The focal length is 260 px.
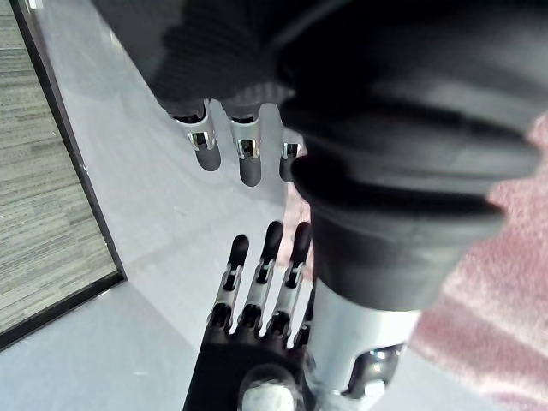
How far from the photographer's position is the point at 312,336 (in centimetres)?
9.4

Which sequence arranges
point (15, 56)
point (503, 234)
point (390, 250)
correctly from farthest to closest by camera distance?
1. point (15, 56)
2. point (503, 234)
3. point (390, 250)

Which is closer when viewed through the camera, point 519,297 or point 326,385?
point 326,385

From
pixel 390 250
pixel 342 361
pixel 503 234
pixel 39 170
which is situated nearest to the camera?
pixel 390 250

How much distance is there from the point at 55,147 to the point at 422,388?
899 millimetres

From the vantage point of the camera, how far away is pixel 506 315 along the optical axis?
0.22 meters

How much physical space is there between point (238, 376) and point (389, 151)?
13.4cm

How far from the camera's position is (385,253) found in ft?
0.21

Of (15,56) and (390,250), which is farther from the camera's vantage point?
(15,56)

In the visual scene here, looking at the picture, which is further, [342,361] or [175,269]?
[175,269]

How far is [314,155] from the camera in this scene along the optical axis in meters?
0.07

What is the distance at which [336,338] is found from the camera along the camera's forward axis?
0.08 m

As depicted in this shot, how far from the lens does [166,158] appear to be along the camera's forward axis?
17.69 inches

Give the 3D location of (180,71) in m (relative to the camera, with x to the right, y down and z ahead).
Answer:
(-0.032, -0.044, 0.081)

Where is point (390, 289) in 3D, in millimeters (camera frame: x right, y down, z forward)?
(28, 20, 68)

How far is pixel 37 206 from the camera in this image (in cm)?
68.1

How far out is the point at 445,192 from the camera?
0.187 ft

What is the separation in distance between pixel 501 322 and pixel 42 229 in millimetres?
979

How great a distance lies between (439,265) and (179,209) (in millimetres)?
498

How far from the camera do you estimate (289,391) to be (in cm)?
12.1

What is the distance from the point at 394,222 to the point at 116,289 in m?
1.03

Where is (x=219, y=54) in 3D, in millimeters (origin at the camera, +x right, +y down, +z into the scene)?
(-17, -43, 70)

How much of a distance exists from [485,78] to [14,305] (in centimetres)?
108.7
